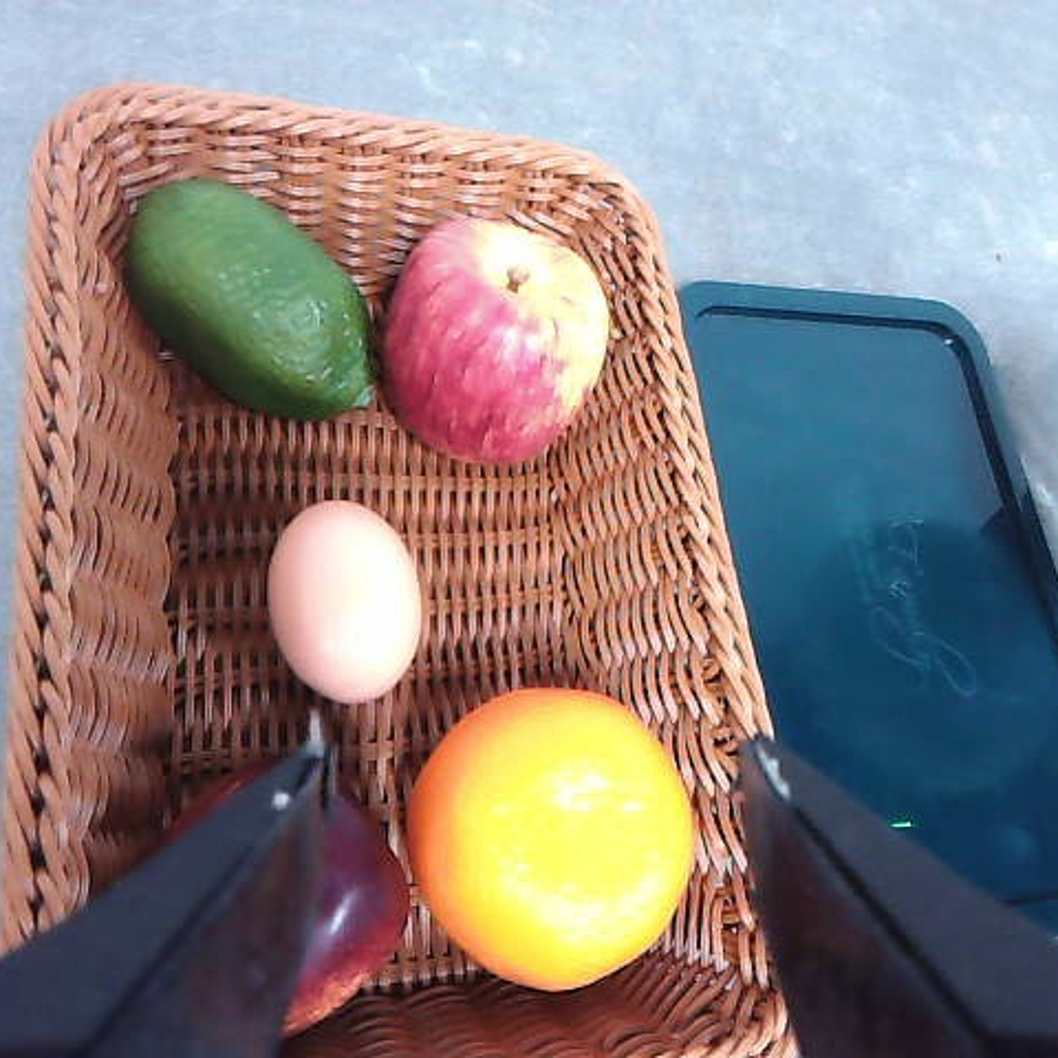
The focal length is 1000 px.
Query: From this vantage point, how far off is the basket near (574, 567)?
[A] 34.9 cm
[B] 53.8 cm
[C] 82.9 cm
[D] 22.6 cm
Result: A
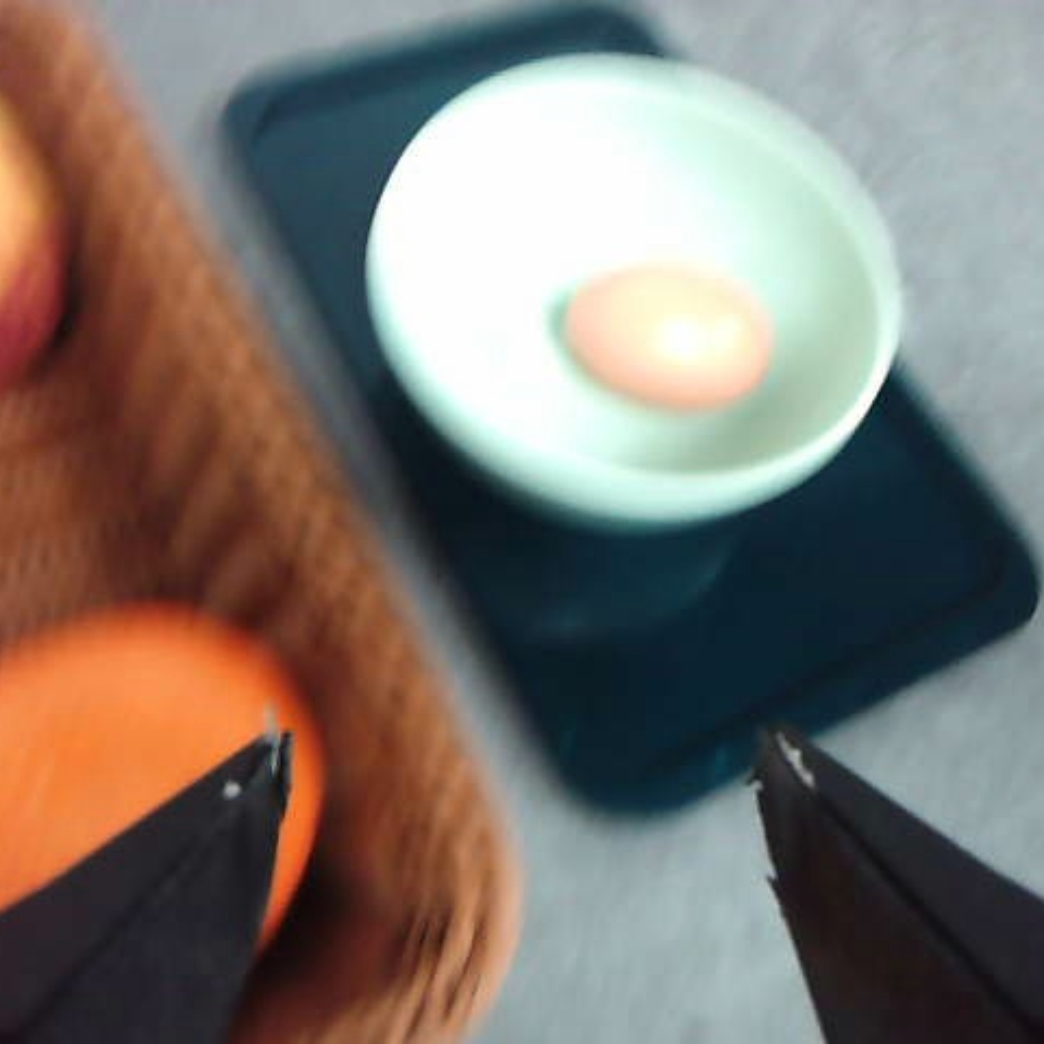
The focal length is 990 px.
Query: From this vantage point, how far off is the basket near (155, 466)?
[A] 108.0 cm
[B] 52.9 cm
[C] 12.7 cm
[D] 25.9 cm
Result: D
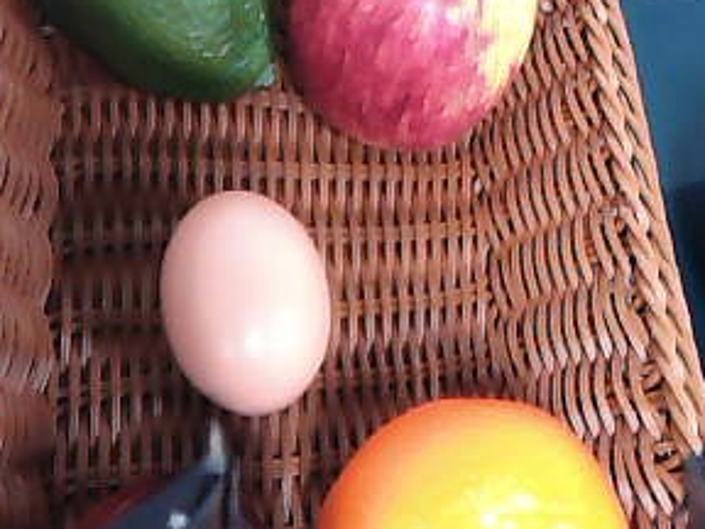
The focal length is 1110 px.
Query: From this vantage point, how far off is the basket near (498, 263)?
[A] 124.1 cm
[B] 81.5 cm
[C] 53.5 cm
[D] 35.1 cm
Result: D
